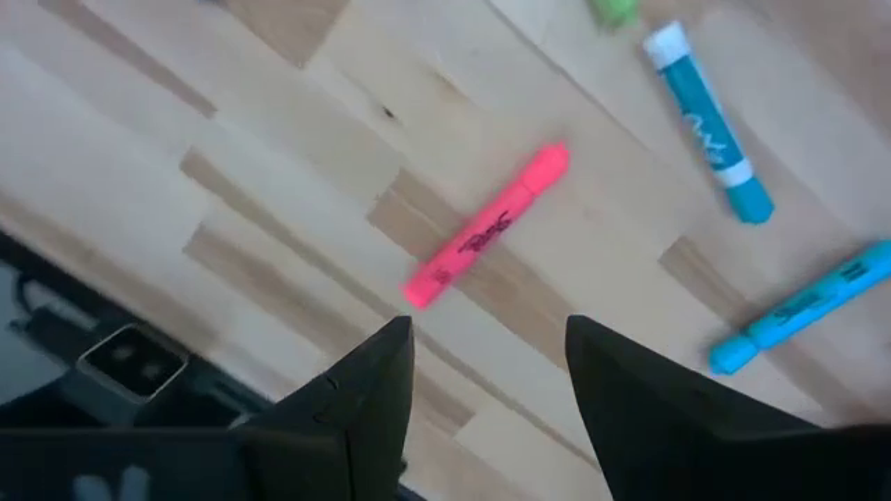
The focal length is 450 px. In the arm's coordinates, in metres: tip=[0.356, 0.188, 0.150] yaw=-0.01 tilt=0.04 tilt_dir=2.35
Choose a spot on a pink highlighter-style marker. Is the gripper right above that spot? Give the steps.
Pink highlighter-style marker: at (486, 227)
Spot straight below the gripper: (475, 197)
Offset right in the image: about 0.006 m
Offset up in the image: about -0.014 m
Image right, in the arm's axes = (cos(yaw), sin(yaw)) = (cos(-0.01), sin(-0.01)) = (1.000, -0.010)
Image up, in the arm's axes = (-sin(yaw), cos(yaw)) = (0.010, 1.000)
Move = offset right * image right + offset up * image up = 0.006 * (1.000, -0.010) + (-0.014) * (0.010, 1.000) = (0.006, -0.014) m
New position = tip + move = (0.356, 0.188) + (0.006, -0.014) = (0.362, 0.174) m
Length of the move = sqrt(0.006^2 + (-0.014)^2) = 0.015 m
Lined up (within 0.02 m)? 0.015 < 0.02, so yes
